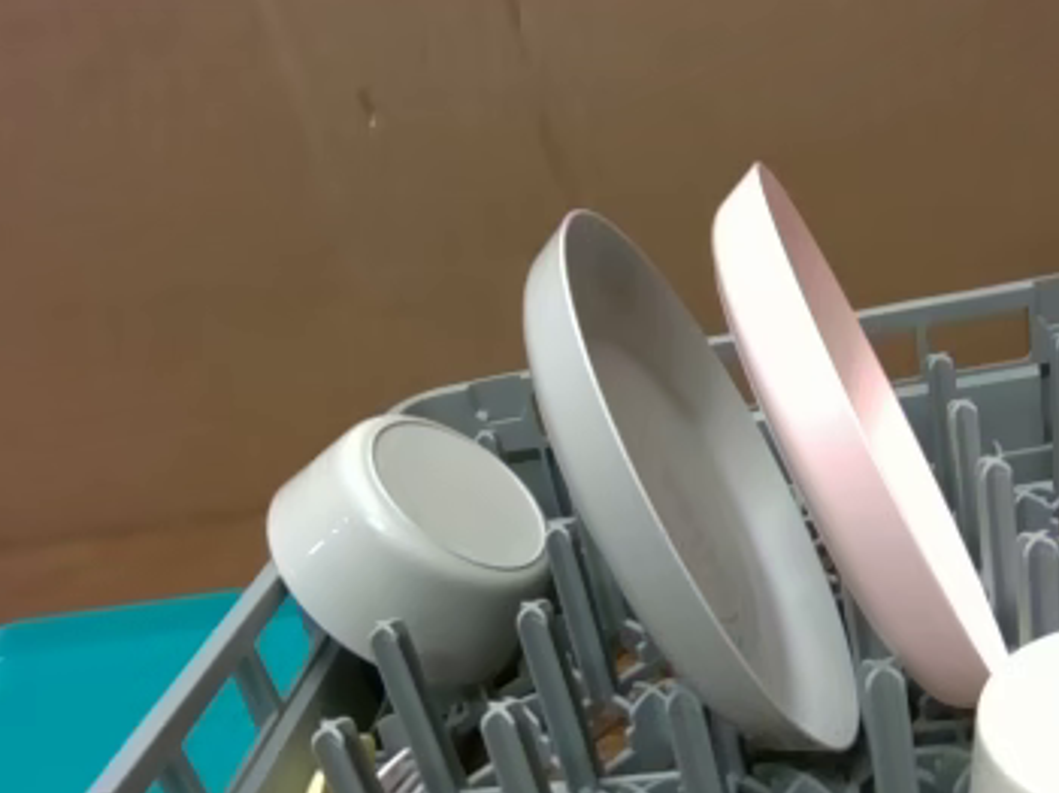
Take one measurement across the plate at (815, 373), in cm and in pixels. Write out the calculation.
Actual span ≈ 15.5 cm
Edges: (732, 191), (966, 703)
Span in the image = sqrt((966 - 732)^2 + (703 - 191)^2) = 563 px
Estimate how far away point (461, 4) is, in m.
0.537
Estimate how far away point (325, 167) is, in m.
0.591
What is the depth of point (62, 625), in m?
0.579
